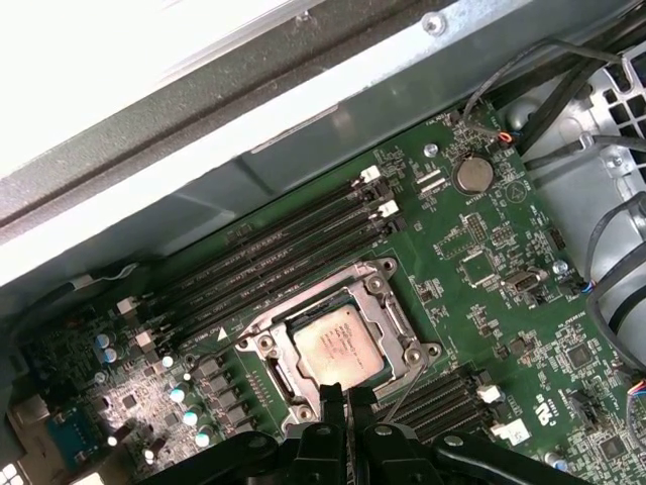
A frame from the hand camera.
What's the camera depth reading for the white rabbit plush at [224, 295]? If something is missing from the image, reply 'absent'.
absent
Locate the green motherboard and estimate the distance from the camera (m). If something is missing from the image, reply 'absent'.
[486, 274], 0.229 m
